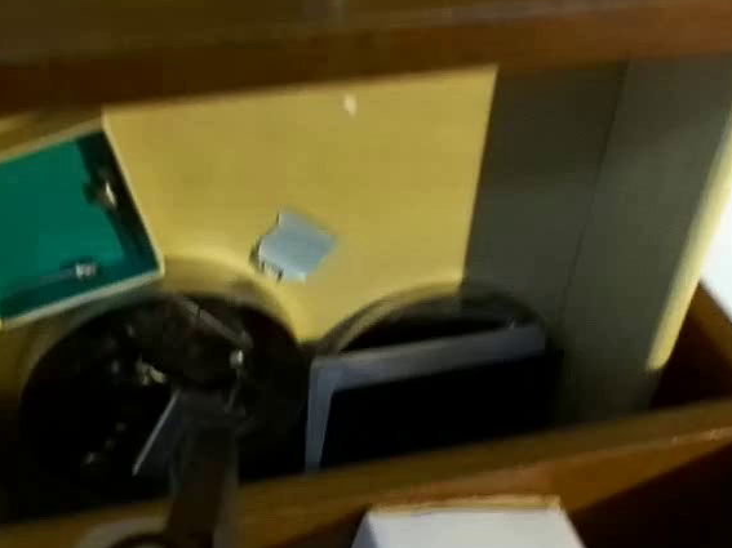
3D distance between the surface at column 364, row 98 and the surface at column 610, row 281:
13.9 centimetres.
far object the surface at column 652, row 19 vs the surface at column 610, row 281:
The surface at column 610, row 281.
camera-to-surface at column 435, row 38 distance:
24.3 centimetres.
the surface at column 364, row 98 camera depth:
37.3 centimetres.
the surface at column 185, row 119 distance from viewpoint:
35.6 centimetres.
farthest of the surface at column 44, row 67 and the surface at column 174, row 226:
The surface at column 174, row 226.
